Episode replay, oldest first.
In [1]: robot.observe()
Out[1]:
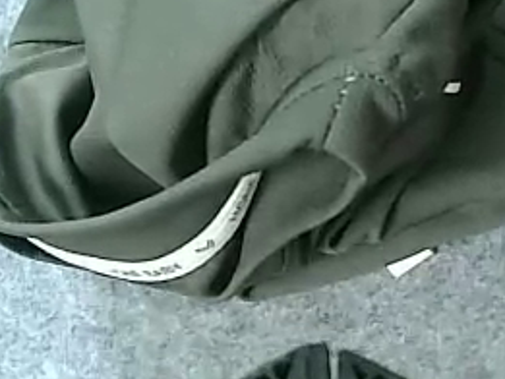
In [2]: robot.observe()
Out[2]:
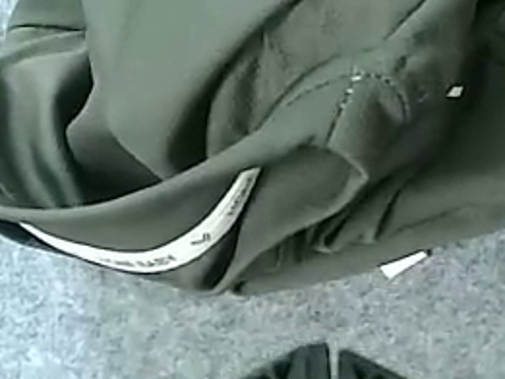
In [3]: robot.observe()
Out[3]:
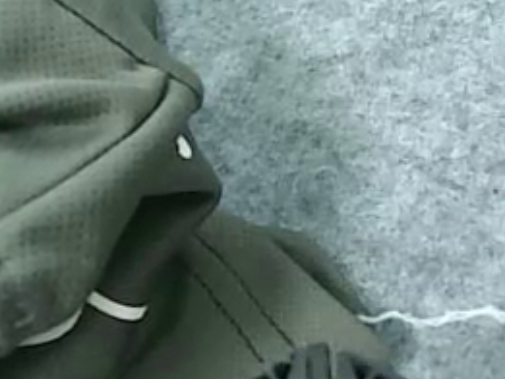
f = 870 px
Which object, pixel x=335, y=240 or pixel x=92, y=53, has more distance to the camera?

Pixel x=335, y=240 sits farther back.

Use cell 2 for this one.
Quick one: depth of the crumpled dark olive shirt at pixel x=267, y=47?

It's about 18.7 cm away.

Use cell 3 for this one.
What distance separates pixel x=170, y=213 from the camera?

Its depth is about 16.2 cm.

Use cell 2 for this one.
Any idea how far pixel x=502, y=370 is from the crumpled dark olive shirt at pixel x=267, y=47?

It comes to 10.3 cm.

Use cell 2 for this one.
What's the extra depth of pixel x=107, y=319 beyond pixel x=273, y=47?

It's 9.8 cm deeper.

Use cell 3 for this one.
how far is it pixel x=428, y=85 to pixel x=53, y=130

About 9.7 cm, straight-line.

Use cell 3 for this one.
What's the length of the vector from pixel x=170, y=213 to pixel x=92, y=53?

Around 3.1 cm.

